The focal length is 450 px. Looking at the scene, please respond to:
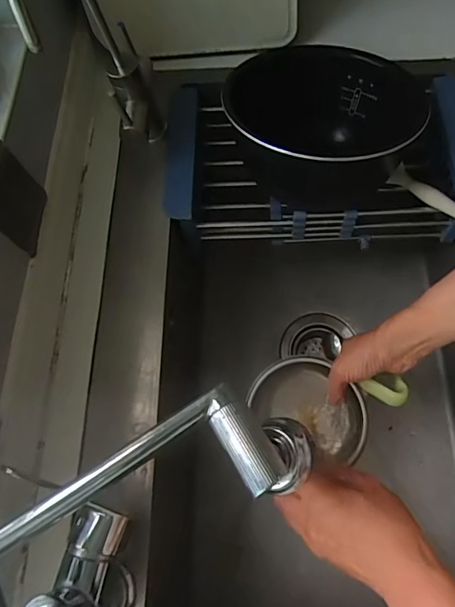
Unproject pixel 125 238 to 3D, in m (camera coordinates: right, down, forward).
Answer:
(-0.113, -0.074, 0.508)

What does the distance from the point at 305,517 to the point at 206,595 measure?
0.225 metres

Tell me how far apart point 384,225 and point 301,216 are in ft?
0.360

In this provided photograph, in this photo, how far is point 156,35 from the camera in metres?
0.541

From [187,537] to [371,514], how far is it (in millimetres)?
283

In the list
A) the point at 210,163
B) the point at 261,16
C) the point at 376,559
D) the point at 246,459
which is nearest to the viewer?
the point at 246,459

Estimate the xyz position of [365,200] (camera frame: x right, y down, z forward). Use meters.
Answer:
(0.180, -0.135, 0.564)

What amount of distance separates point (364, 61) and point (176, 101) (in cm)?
24.0

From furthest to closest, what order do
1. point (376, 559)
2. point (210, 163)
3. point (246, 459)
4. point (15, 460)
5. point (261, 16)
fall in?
point (210, 163) > point (261, 16) > point (15, 460) > point (376, 559) > point (246, 459)

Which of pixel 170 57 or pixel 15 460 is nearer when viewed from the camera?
pixel 15 460

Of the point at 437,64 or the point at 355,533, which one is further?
the point at 437,64

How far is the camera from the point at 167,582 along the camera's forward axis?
52.8cm

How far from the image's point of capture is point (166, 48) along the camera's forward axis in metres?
0.556

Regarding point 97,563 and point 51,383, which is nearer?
point 97,563

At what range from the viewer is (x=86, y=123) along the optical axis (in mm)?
542

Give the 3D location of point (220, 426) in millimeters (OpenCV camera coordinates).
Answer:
(-3, 76, 292)

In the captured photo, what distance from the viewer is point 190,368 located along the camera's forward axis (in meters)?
0.665

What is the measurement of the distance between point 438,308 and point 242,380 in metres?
0.346

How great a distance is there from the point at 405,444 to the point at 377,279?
23.0cm

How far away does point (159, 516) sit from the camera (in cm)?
56.3

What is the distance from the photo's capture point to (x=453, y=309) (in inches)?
15.52

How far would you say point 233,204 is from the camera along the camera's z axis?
23.45 inches

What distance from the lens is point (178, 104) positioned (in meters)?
0.569
